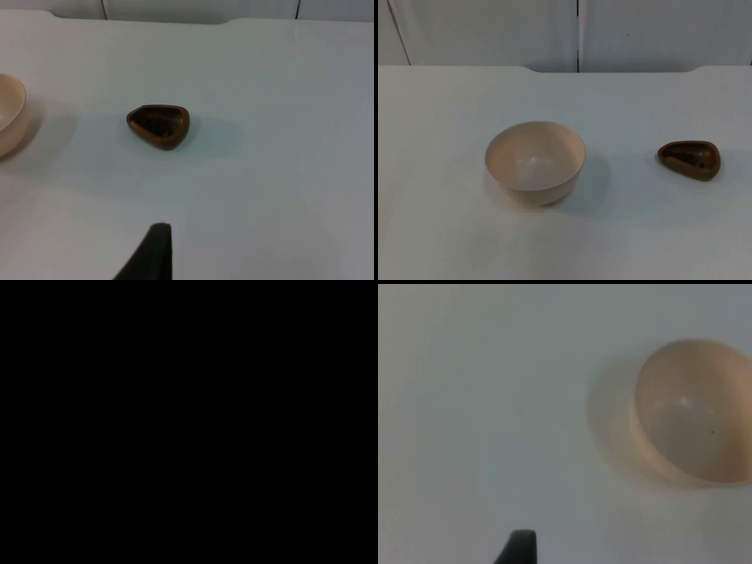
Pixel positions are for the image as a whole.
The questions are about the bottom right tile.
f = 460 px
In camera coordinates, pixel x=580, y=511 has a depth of 16.7 inches.
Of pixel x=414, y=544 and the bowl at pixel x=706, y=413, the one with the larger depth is the bowl at pixel x=706, y=413.
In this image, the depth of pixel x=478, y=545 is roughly 15.5 inches.
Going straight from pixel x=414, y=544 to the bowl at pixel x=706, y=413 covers 12.5 inches.
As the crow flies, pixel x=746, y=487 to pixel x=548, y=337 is 10.1 inches.
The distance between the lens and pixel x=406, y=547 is 15.0 inches.
